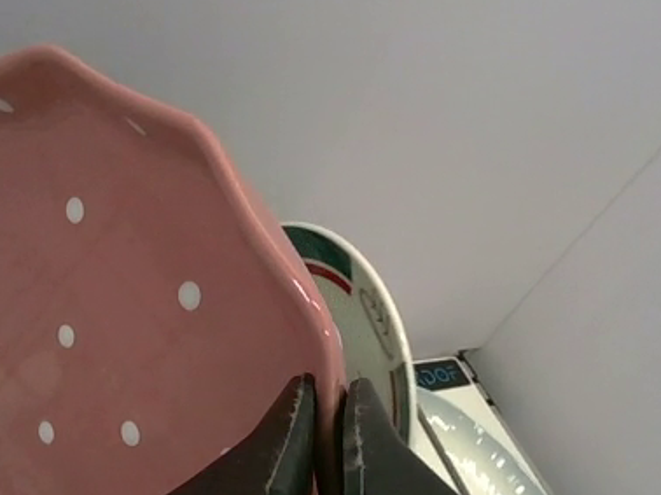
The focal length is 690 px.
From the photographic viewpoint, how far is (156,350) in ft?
0.569

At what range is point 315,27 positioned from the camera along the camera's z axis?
36.0cm

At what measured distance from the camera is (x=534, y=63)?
0.453 metres

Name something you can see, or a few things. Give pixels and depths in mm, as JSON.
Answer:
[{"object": "pink dotted scalloped plate", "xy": [65, 308], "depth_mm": 189}]

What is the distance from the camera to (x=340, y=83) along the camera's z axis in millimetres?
393

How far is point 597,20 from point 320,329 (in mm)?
386

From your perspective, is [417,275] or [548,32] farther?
[417,275]

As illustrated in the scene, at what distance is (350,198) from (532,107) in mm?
144

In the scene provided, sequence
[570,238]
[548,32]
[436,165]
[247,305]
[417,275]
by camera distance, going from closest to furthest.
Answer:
1. [247,305]
2. [548,32]
3. [436,165]
4. [417,275]
5. [570,238]

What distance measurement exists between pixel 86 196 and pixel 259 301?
0.198ft

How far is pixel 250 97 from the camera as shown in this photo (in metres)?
0.373

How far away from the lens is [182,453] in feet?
0.562

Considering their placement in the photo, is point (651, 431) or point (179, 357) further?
point (651, 431)

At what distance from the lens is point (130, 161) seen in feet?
0.582

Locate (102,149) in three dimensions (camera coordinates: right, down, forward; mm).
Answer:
(-59, -25, 182)

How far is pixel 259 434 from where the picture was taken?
0.106 metres

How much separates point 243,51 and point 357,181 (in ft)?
0.447

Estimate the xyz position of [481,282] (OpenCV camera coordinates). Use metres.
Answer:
(0.142, 0.033, 0.640)
